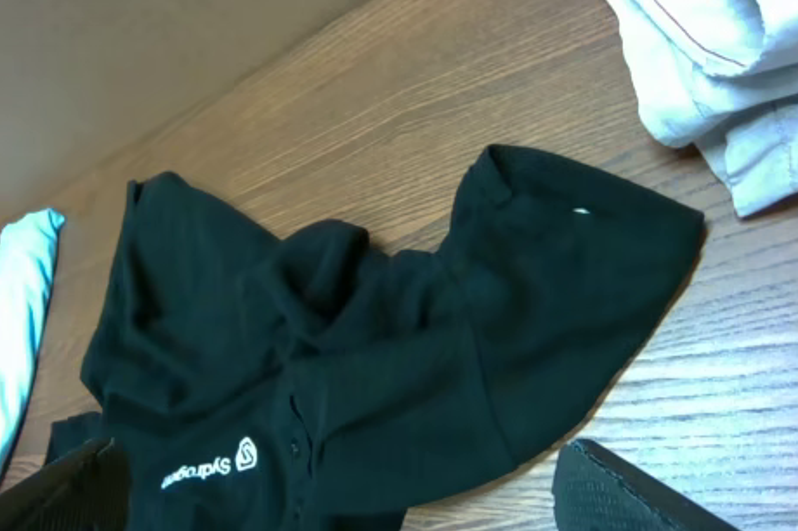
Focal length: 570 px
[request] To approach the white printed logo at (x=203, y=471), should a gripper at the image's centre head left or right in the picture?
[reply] left
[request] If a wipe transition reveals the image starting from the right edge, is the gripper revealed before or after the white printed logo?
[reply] before
